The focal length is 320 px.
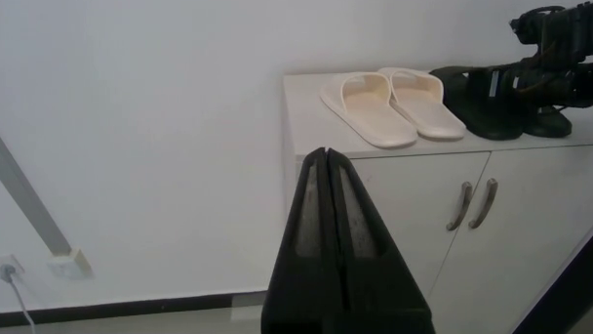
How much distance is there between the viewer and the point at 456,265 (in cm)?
48.4

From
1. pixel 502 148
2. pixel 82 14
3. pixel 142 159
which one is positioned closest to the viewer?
pixel 502 148

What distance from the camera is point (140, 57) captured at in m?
0.496

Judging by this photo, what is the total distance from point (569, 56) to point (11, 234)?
3.122 feet

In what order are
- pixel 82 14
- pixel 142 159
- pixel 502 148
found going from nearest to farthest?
pixel 502 148 < pixel 82 14 < pixel 142 159

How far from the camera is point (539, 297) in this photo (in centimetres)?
56.5

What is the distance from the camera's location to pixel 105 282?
76.7 cm

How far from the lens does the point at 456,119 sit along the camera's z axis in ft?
1.208

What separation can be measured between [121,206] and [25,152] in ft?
0.595

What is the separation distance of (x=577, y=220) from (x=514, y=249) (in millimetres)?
92

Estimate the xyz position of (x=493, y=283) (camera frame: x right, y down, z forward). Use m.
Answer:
(0.333, 0.197, 0.526)

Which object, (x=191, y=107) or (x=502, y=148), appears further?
(x=191, y=107)

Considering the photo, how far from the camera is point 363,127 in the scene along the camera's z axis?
13.98 inches

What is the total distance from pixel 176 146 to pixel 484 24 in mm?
580

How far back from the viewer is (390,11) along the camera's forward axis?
0.505 meters

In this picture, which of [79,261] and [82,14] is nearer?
[82,14]

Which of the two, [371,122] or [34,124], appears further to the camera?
[34,124]

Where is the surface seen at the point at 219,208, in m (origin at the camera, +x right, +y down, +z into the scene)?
(-0.162, 0.087, 0.674)

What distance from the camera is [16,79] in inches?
19.46

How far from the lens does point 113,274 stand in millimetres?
755

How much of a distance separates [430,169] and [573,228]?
286 mm

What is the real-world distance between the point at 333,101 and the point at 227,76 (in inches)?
8.30

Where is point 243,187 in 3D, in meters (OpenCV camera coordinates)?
(-0.109, 0.042, 0.650)
